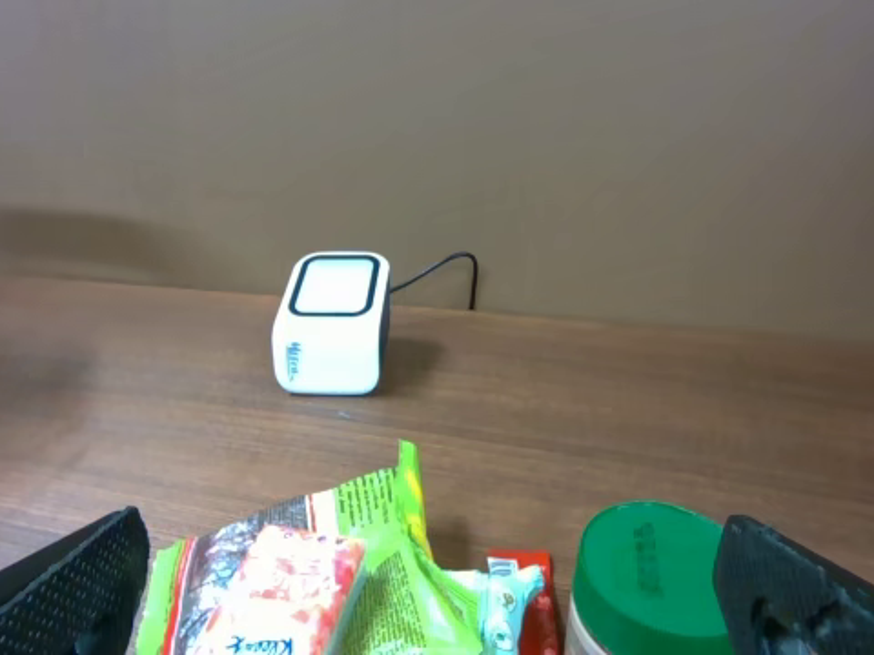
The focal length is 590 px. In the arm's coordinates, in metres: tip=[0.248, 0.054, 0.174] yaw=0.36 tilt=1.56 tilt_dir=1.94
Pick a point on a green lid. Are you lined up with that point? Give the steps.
Green lid: at (649, 564)
Spot straight below the gripper: below the image
Gap right in the image ≈ 0.079 m
Gap up in the image ≈ 0.092 m
Image right, in the arm's axes = (cos(yaw), sin(yaw)) = (cos(0.36), sin(0.36)) = (0.936, 0.352)
Image up, in the arm's axes = (-sin(yaw), cos(yaw)) = (-0.352, 0.936)
Move = gap right × image right + gap up × image up = 0.079 × (0.936, 0.352) + 0.092 × (-0.352, 0.936) = (0.042, 0.114) m
Goal = tip + move = (0.248, 0.054) + (0.042, 0.114) = (0.290, 0.168) m
Distance to move = √(0.042² + 0.114²) = 0.121 m
Lined up (within 0.02 m)? 0.121 ≥ 0.02, so no
